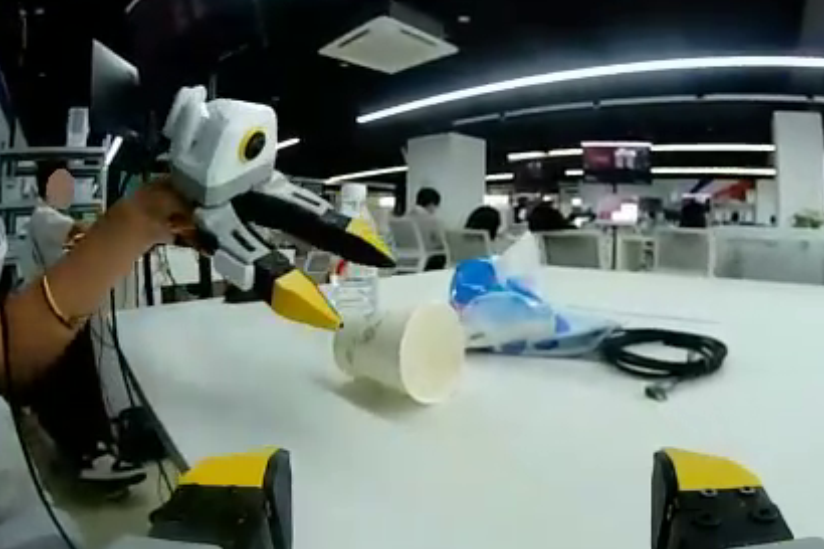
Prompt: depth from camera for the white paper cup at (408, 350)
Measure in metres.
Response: Around 0.293 metres.

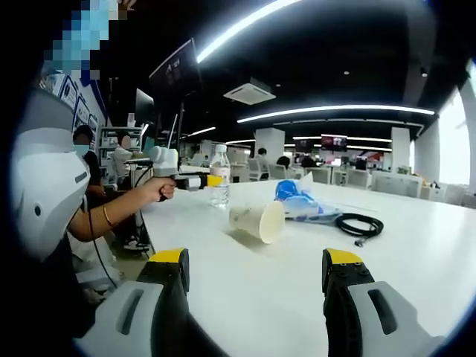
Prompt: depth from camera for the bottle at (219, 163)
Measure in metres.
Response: Around 0.437 metres.

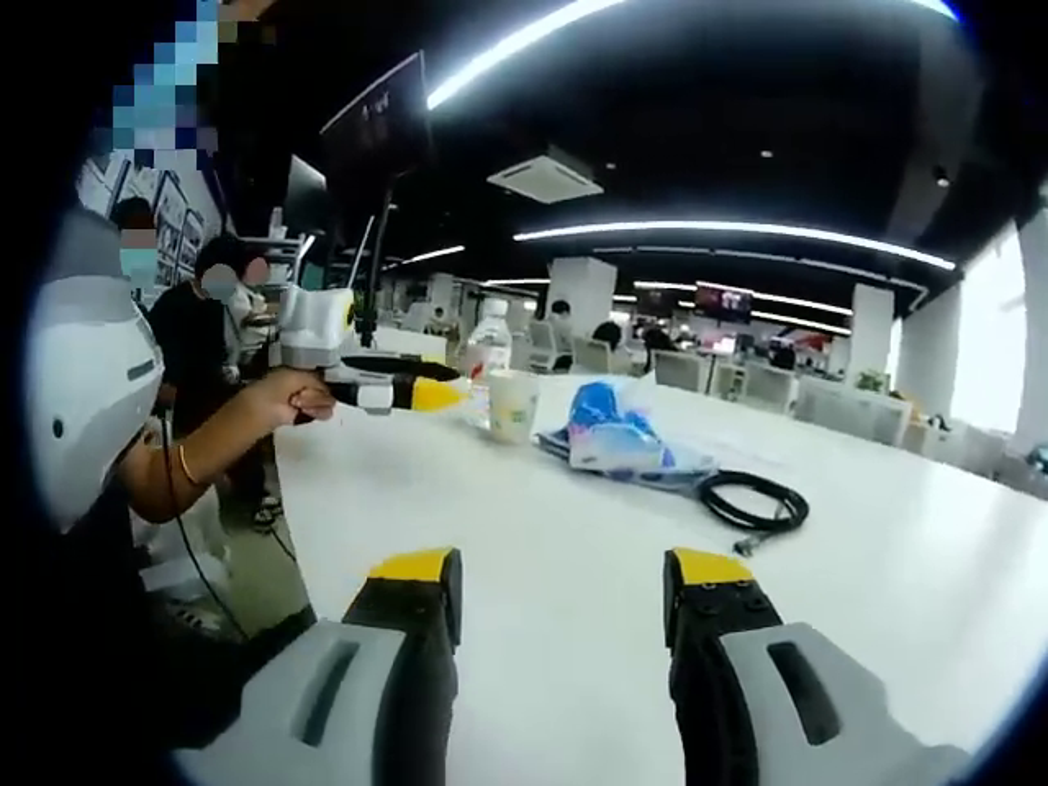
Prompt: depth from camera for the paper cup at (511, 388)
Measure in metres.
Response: Around 0.423 metres.

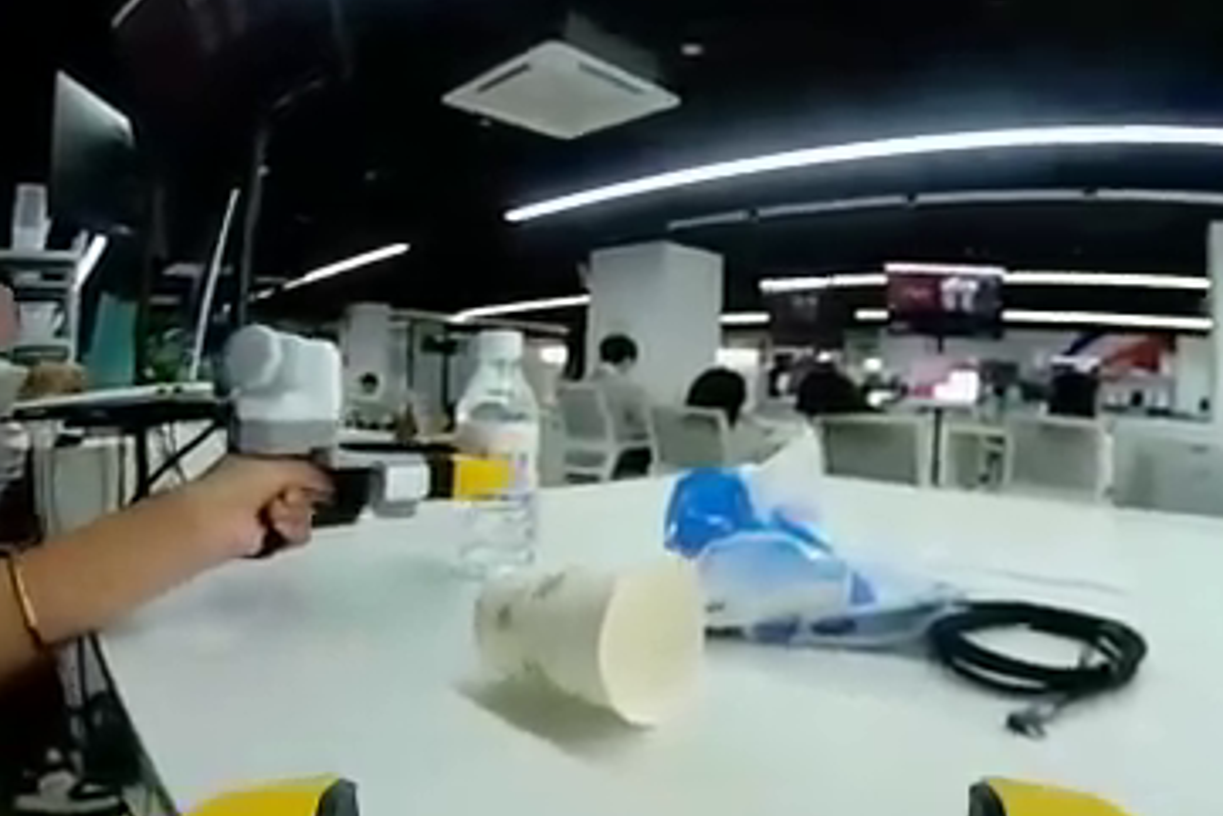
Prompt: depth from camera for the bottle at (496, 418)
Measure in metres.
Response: Around 0.509 metres.

